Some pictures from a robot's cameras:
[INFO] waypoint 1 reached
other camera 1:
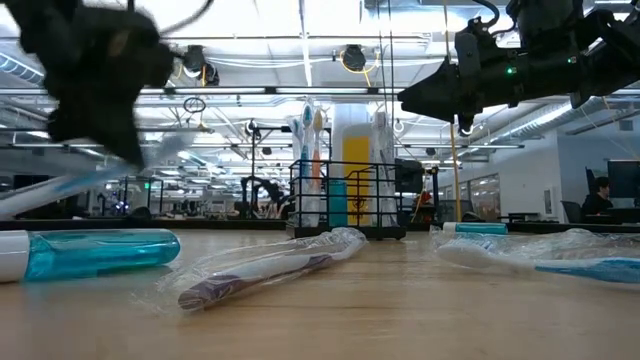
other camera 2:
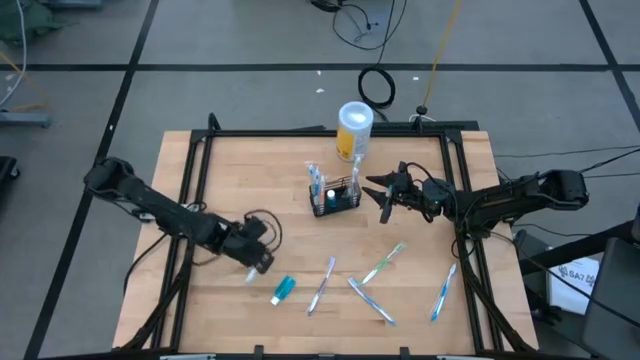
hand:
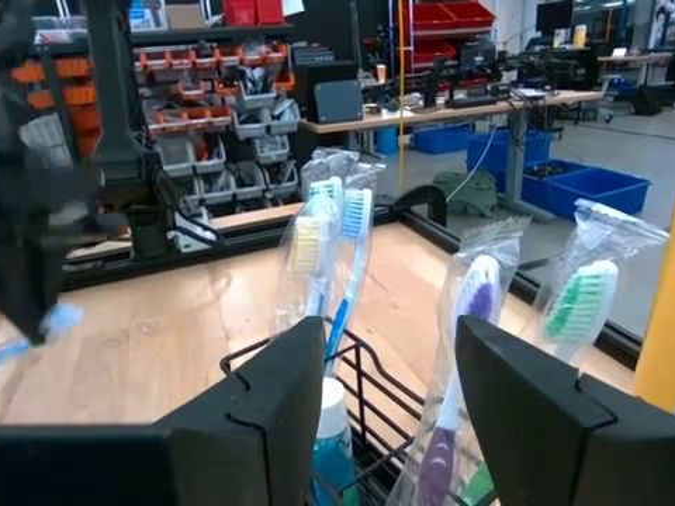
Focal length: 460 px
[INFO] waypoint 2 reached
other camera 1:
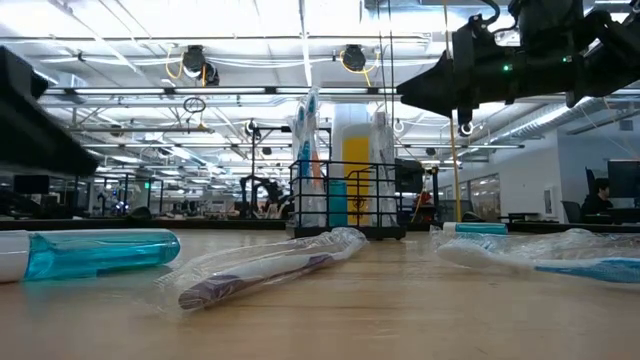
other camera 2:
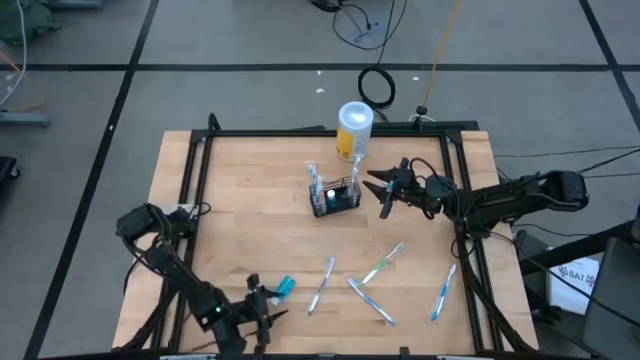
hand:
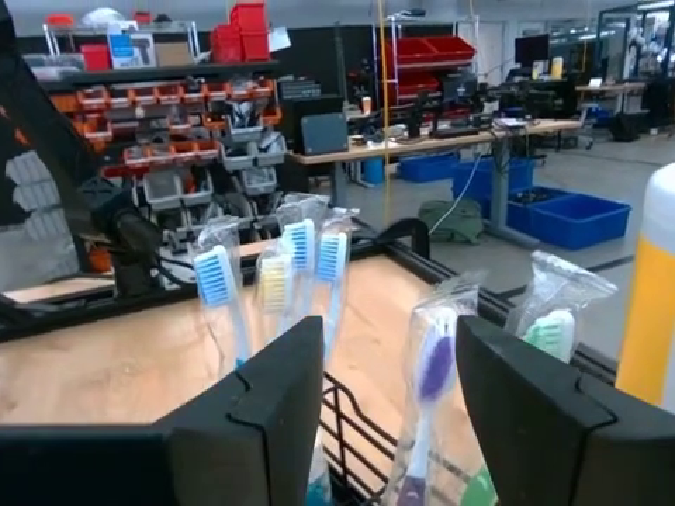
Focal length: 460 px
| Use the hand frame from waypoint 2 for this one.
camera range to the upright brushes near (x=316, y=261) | 0.25 m |
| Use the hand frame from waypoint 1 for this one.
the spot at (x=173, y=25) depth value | 2.03 m |
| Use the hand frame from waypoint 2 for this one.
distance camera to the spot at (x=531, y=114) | 2.85 m |
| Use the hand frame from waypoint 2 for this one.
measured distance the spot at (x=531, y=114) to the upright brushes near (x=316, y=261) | 3.01 m |
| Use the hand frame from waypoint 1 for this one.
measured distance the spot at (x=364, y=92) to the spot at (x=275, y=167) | 0.70 m |
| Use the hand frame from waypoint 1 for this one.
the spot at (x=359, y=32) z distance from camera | 4.65 m |
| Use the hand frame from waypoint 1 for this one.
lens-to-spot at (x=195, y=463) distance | 0.04 m |
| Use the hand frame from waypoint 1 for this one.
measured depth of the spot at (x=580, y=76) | 2.64 m |
